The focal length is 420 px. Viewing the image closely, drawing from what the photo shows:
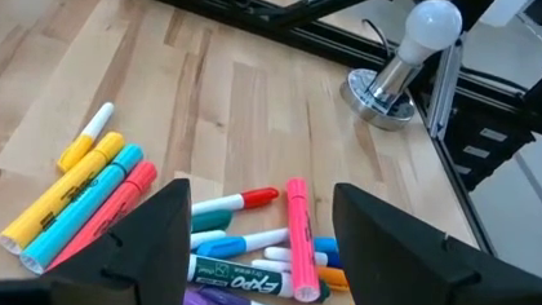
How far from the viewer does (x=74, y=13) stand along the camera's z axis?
43.9 centimetres

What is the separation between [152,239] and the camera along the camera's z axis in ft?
0.235

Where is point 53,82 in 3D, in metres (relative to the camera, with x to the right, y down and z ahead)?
(-0.198, -0.064, 0.359)

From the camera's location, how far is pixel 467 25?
0.571 meters

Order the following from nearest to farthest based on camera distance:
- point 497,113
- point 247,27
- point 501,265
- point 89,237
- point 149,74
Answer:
point 501,265 < point 89,237 < point 149,74 < point 247,27 < point 497,113

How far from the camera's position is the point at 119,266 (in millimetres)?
62

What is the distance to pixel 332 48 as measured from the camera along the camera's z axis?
0.594 m

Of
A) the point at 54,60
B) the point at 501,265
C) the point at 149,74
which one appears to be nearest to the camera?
the point at 501,265

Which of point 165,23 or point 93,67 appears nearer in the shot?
point 93,67

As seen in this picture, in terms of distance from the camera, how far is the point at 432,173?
0.509 metres

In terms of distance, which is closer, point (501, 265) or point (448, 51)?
point (501, 265)

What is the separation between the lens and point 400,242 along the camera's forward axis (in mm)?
77

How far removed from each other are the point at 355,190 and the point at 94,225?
21.9 cm

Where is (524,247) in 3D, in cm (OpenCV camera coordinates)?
(108.9, 40.6, 194.0)

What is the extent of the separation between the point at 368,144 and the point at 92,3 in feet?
1.195

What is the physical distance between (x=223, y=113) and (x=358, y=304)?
348mm

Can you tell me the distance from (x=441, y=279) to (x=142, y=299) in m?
0.046

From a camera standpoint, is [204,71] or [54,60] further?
[204,71]

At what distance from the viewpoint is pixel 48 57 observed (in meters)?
0.377

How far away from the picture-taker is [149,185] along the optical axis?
32.1cm

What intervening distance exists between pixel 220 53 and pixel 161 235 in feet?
1.477

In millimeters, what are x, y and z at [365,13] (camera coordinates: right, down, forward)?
(169, -251, 758)

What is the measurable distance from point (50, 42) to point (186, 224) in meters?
0.381
